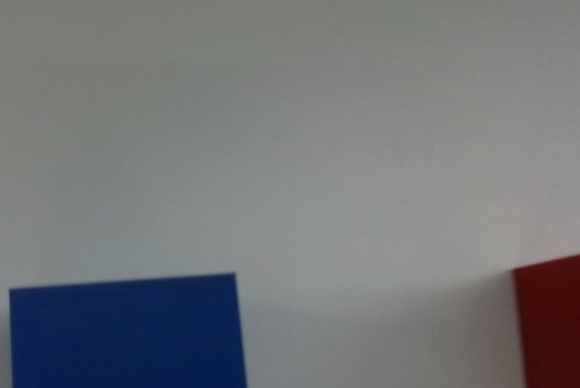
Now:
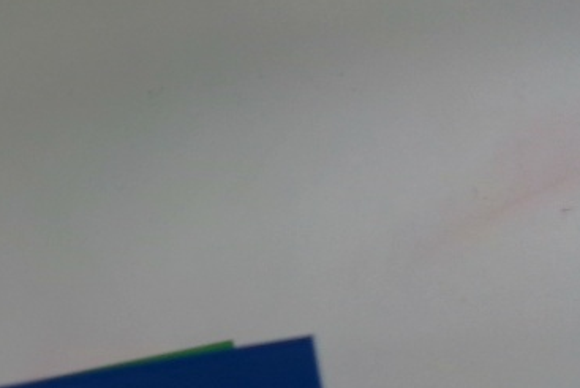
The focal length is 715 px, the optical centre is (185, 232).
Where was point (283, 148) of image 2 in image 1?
out of view
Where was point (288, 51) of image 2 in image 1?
out of view
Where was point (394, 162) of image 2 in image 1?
out of view
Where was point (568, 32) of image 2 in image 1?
out of view
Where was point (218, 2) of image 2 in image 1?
out of view
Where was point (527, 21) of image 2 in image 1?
out of view
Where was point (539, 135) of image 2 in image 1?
out of view
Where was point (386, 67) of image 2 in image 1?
out of view
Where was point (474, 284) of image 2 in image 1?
out of view
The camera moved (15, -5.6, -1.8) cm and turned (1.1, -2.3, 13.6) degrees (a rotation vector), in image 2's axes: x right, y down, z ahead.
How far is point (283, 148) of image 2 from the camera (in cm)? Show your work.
Same point in image 1: out of view, so can't triangulate
Depth by eye: about 22.6 cm
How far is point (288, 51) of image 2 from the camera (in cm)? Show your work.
Same point in image 1: out of view, so can't triangulate
Depth by eye: about 22.8 cm
